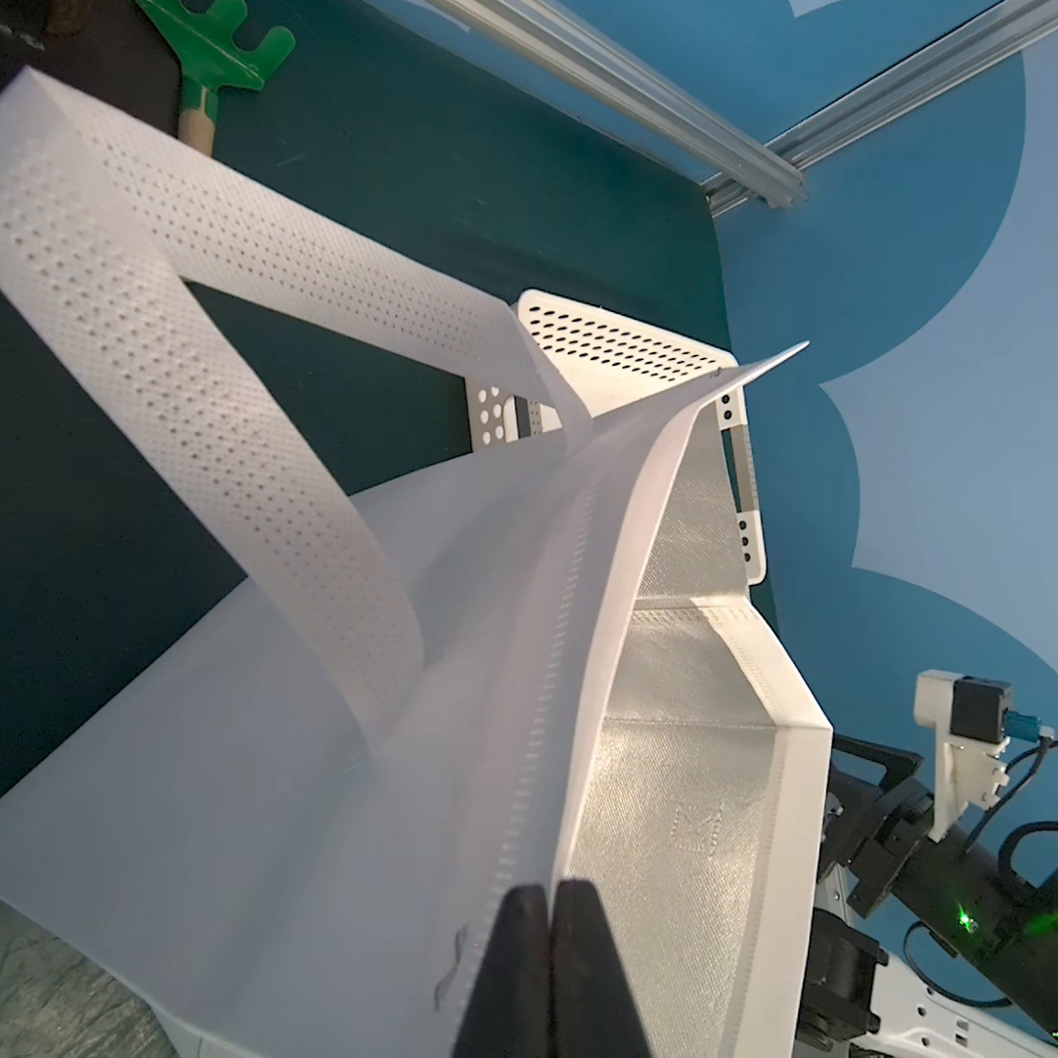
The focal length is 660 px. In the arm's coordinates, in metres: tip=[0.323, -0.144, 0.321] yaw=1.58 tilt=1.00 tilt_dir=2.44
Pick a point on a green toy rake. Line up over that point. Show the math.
Green toy rake: pixel (214, 37)
Where the gripper would land: (535, 874)
Error right in the image ≈ 0.006 m, ignoring height (the point only appears left of the landing spot because of the viewpoint)
Error up in the image ≈ 0.352 m
Image right, in the arm's axes = (cos(yaw), sin(yaw)) = (cos(1.58), sin(1.58)) = (-0.009, 1.000)
Image up, in the arm's axes = (-sin(yaw), cos(yaw)) = (-1.000, -0.009)
Move = error right * image right + error up * image up = 0.006 * (-0.009, 1.000) + 0.352 * (-1.000, -0.009) = (-0.352, 0.003) m
Goal = tip + move = (0.323, -0.144) + (-0.352, 0.003) = (-0.029, -0.141) m
Distance to move = sqrt((-0.352)^2 + 0.003^2) = 0.352 m
Lined up already (within 0.02 m)? 0.352 >= 0.02, so no
